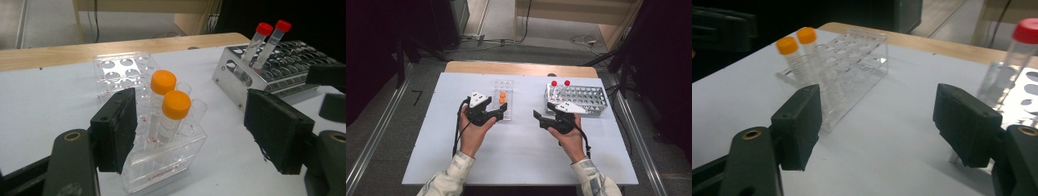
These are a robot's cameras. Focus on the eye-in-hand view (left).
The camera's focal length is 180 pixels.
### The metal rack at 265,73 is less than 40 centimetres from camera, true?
yes

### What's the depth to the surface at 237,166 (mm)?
~235 millimetres

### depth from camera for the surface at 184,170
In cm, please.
~21.9 centimetres

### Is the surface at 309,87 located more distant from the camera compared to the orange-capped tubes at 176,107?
yes

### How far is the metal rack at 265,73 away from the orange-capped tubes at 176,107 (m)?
~0.213 metres

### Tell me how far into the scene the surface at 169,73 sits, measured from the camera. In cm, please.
~15.0 centimetres

